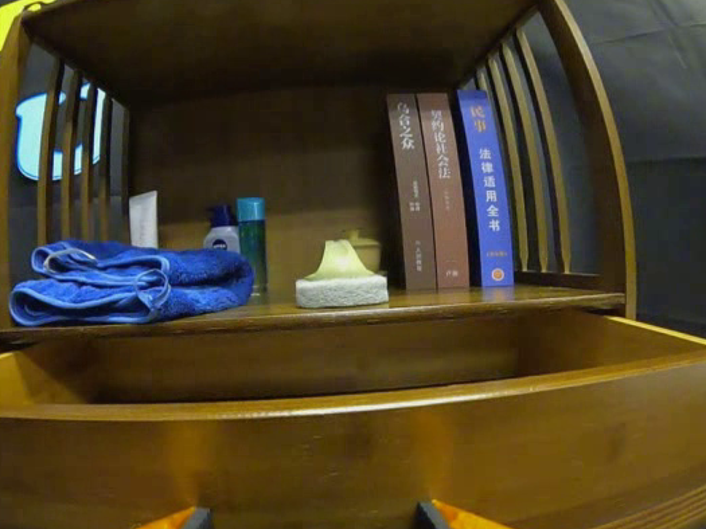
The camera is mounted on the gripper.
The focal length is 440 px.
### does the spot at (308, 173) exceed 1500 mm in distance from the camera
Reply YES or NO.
NO

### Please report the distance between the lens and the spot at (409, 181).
495 mm

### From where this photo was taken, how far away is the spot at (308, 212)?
638 mm

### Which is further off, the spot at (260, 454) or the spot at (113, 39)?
the spot at (113, 39)

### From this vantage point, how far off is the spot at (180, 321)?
293 mm

